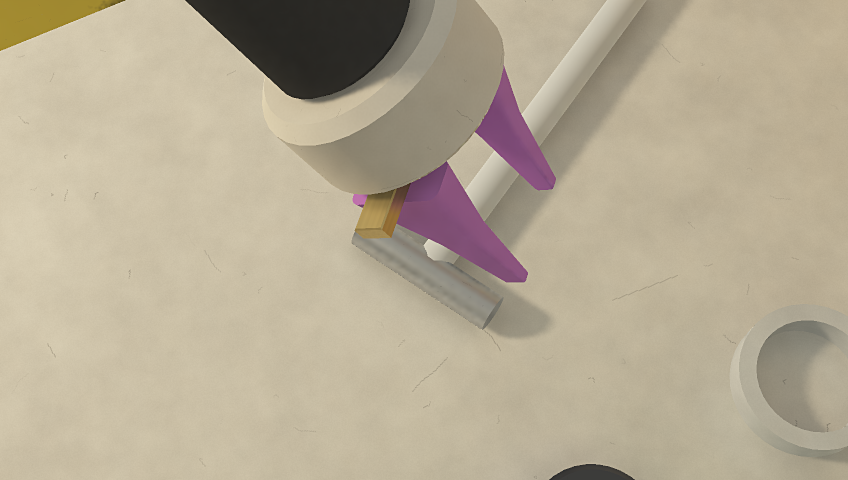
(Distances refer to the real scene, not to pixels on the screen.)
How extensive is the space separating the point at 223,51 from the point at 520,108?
0.231 m

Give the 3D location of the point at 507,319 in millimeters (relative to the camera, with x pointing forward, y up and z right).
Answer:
(776, -55, 58)

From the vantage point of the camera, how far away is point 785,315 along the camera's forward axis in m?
0.753

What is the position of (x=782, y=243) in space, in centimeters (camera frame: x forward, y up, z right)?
(79.8, -0.2, 25.6)

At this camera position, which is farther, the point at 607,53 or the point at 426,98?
the point at 607,53

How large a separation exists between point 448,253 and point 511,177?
7.5 cm

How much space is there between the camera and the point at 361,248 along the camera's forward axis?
77.9 cm

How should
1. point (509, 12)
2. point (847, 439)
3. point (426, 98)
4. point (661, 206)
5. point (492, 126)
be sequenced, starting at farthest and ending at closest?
point (509, 12) → point (661, 206) → point (847, 439) → point (492, 126) → point (426, 98)

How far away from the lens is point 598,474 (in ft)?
2.304

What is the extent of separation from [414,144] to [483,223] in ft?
0.203

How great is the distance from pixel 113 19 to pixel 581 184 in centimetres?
38.1

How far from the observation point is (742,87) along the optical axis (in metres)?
0.844

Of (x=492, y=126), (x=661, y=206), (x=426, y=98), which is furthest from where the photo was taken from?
(x=661, y=206)

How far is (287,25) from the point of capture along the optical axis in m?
0.308

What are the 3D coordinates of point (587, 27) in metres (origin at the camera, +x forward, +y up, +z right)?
(0.840, 0.160, 0.123)

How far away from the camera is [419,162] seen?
13.31 inches

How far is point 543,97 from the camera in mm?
812

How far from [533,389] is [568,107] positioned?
219mm

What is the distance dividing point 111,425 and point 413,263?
0.230 metres

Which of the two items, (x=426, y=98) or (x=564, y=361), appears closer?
(x=426, y=98)

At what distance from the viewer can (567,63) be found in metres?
0.823

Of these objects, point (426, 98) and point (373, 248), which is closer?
point (426, 98)

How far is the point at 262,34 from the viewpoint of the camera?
31.1 cm
